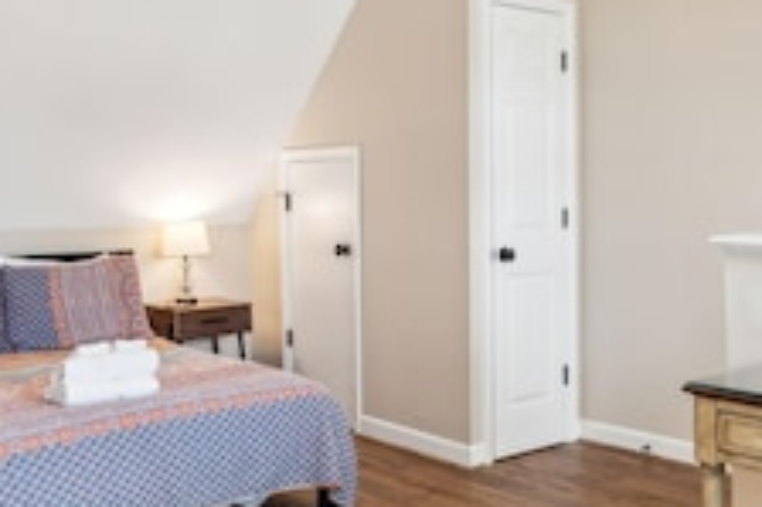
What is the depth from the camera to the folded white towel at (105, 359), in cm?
371.3
